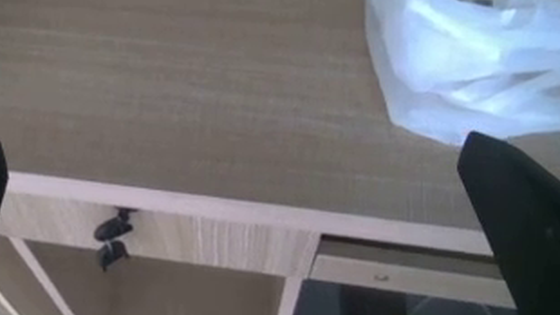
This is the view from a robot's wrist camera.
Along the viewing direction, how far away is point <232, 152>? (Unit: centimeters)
38.6 cm.
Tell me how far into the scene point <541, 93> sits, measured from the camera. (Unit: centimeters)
37.3 cm.
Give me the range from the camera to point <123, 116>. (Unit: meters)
0.393 m.
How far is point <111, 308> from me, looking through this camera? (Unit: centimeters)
86.6 cm.
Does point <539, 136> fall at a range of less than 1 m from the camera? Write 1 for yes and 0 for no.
1
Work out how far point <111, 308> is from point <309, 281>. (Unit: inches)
14.0 in.
